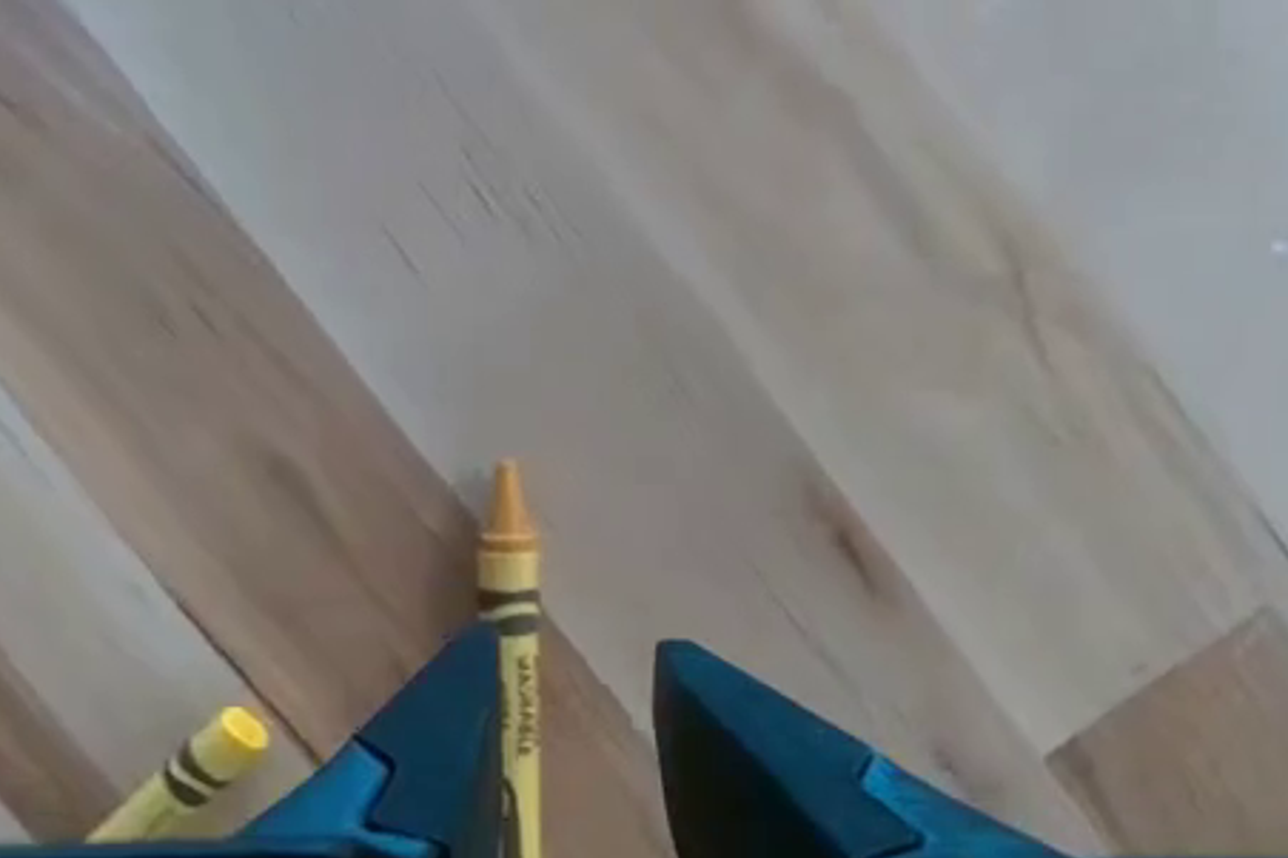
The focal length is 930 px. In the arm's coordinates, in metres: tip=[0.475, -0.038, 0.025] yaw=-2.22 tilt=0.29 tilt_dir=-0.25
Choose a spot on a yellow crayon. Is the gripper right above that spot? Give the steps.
Yellow crayon: pixel (511, 540)
Going straight down, the gripper lands at: (606, 621)
Offset right in the image ≈ -0.013 m
Offset up in the image ≈ 0.013 m
Image right, in the arm's axes = (cos(yaw), sin(yaw)) = (cos(-2.22), sin(-2.22)) = (-0.605, -0.797)
Image up, in the arm's axes = (-sin(yaw), cos(yaw)) = (0.797, -0.605)
Move = offset right * image right + offset up * image up = -0.013 * (-0.605, -0.797) + 0.013 * (0.797, -0.605) = (0.018, 0.002) m
Target = tip + move = (0.475, -0.038) + (0.018, 0.002) = (0.493, -0.036) m
Distance to move = sqrt(0.018^2 + 0.002^2) = 0.018 m
Lined up (within 0.02 m)? 0.018 < 0.02, so yes
